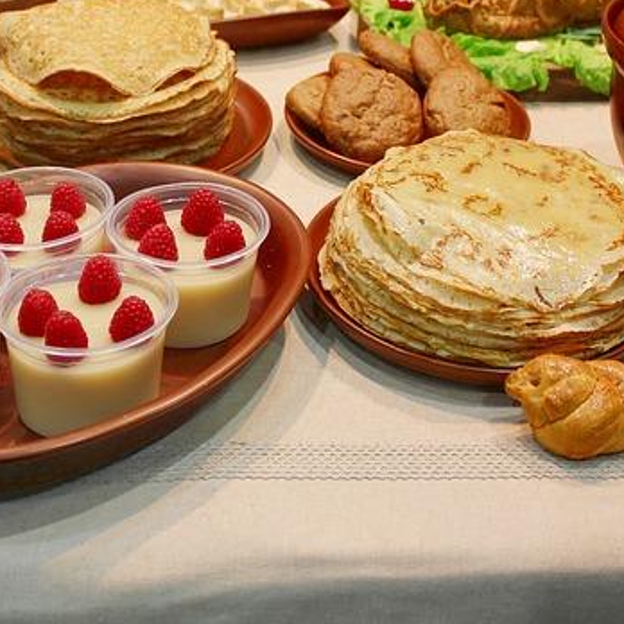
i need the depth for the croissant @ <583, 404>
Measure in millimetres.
About 799 mm
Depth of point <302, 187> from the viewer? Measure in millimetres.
About 1027 mm
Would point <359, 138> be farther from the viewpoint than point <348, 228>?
Yep
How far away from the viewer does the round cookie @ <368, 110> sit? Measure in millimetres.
About 1025 mm
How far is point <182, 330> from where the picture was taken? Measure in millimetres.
About 858 mm
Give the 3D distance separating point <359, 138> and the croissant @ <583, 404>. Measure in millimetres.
About 266 mm
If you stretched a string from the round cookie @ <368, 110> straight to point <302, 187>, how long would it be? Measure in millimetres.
About 61 mm
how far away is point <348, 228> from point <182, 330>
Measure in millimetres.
About 102 mm
